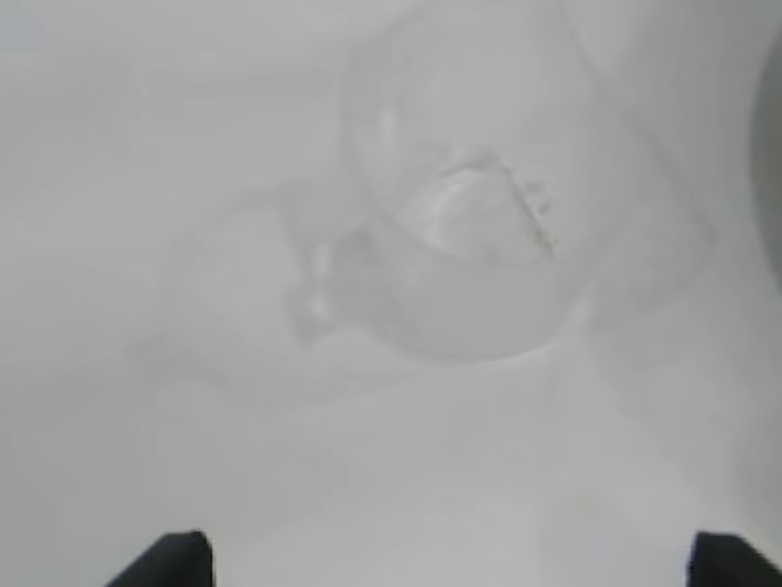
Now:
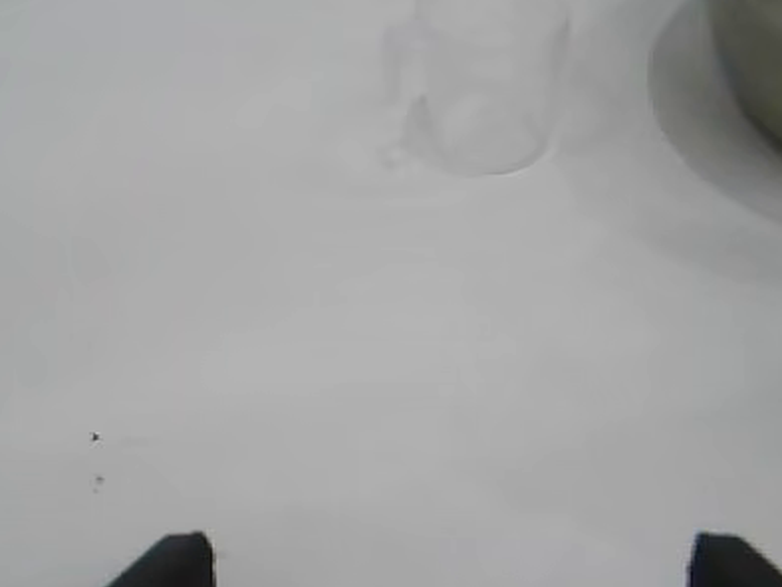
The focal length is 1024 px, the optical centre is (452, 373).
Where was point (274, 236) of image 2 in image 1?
[109, 516]
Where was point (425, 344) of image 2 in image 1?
out of view
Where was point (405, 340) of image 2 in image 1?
out of view
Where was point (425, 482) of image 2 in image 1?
out of view
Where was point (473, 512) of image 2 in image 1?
out of view
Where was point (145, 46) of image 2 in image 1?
out of view
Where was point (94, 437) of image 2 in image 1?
out of view
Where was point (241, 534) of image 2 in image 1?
out of view
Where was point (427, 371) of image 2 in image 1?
out of view
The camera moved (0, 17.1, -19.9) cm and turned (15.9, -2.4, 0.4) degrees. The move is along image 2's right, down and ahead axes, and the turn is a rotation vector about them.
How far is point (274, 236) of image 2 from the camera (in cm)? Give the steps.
In image 1: (109, 516)
Lens distortion: small
With the camera's turn undone = (109, 516) rotated by (-15.9, 2.4, -0.4) degrees = (132, 824)
Shift in y = 824 - 236 = 588 px
Pixels from centre = 824 - 373 = 451 px
Depth = (focal length * move down - pixels from centre * move ahead) / shift = (1024 * 17.1 - 451 * (-19.9)) / 588 = (17510.4 - (-8974.9)) / 588 = 26485.3 / 588 = 45.0 cm
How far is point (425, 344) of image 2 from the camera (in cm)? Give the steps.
In image 1: out of view, so can't triangulate
Depth by eye ≈ 41.8 cm
